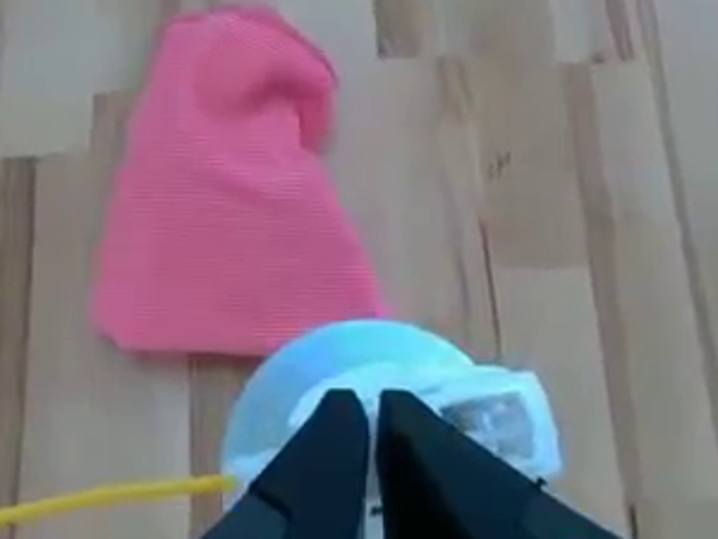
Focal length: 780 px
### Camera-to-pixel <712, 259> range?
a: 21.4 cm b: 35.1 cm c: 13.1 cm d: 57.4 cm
b

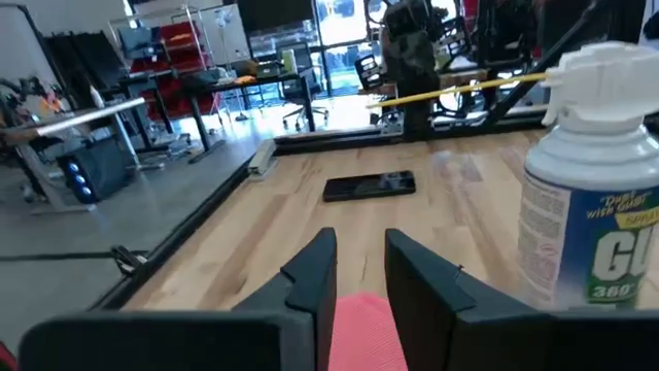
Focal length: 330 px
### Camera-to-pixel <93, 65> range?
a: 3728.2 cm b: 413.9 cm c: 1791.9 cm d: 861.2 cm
b

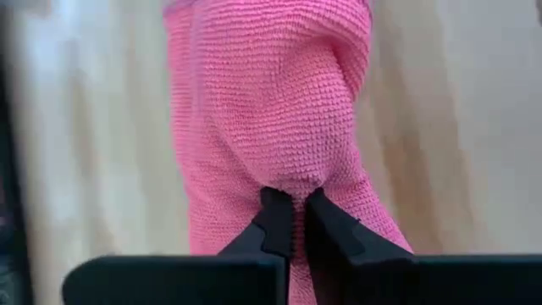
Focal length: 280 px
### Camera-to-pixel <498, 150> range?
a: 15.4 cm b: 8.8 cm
a

